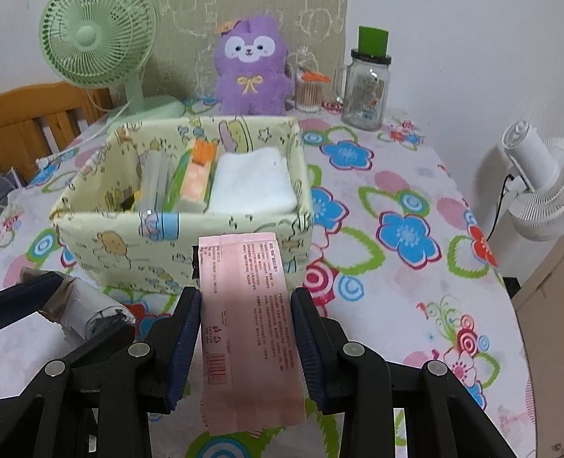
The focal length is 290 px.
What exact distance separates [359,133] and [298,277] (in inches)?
14.14

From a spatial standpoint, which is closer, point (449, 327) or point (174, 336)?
point (174, 336)

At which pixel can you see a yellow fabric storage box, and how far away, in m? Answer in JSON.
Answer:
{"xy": [118, 244], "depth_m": 0.175}

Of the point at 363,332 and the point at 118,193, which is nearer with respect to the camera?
the point at 363,332

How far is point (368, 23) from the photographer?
0.45 meters

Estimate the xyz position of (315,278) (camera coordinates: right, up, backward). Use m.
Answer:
(0.031, -0.045, -0.258)

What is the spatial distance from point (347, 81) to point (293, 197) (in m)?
0.36

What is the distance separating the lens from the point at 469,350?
203 mm

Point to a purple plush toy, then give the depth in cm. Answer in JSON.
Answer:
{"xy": [252, 64], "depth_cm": 43.4}

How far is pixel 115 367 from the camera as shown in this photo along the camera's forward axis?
0.208 ft

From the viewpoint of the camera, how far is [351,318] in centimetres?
22.9

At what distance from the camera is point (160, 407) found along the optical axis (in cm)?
6.2

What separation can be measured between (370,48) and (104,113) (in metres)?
0.62

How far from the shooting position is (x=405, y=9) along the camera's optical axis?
418 millimetres

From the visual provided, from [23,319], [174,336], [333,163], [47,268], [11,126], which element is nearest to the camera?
[174,336]

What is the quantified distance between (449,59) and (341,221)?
516mm

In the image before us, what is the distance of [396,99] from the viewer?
56.7cm

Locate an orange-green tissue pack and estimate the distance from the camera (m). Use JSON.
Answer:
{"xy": [195, 180], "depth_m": 0.202}

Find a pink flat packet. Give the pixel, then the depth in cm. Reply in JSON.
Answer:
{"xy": [248, 323], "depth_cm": 11.2}

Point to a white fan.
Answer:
(544,184)

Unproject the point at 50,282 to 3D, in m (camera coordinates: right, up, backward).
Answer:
(-0.125, -0.031, -0.116)

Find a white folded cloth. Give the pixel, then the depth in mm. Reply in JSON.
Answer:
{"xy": [252, 184], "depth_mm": 209}

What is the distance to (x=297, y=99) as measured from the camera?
1.701 feet
